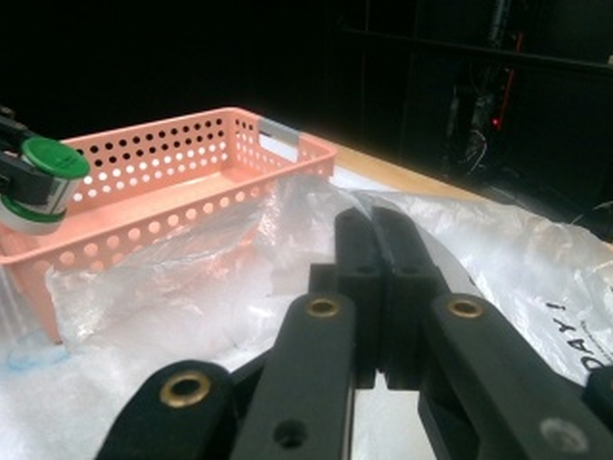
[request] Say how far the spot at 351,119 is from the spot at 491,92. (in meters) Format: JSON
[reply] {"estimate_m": 0.7}
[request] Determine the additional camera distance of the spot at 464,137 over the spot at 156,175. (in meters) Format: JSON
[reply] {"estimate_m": 1.3}
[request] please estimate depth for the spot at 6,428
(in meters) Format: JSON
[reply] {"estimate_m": 0.3}
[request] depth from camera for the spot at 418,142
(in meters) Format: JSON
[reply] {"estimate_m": 1.7}
